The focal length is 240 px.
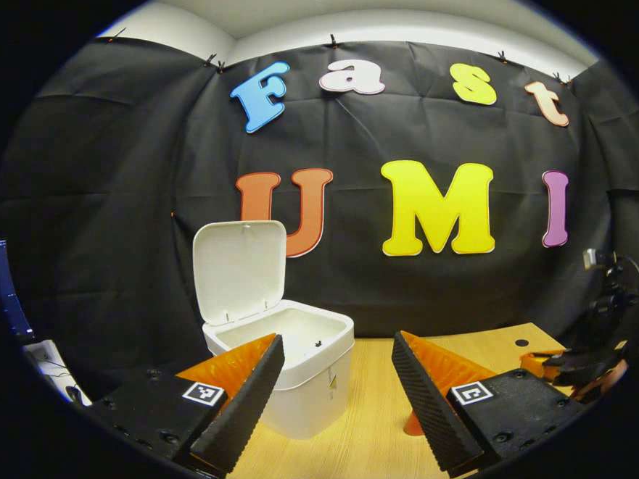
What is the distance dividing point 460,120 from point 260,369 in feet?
2.753

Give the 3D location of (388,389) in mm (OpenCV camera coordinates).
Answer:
(160, 426, 445)

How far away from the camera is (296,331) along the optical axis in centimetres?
44.4

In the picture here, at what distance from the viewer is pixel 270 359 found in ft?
0.376

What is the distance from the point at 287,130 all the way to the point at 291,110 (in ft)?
0.295

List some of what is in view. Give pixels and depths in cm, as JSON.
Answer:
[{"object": "white desktop bin", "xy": [308, 388], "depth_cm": 25.6}]

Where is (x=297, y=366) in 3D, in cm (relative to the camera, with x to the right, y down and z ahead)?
(-3.0, 17.0, 23.7)

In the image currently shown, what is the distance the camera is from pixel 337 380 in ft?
1.050

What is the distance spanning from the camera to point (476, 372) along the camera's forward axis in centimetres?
7.3

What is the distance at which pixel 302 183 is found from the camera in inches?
26.72

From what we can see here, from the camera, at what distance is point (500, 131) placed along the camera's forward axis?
507 mm

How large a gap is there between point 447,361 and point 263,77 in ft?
3.460

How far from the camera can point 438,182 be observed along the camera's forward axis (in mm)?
586

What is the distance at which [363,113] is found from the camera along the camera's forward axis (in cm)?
62.4

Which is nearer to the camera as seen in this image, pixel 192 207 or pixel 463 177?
pixel 463 177

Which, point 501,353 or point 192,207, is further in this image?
point 192,207

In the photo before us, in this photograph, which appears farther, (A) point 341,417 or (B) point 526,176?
(B) point 526,176

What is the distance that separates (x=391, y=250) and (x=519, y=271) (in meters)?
0.443
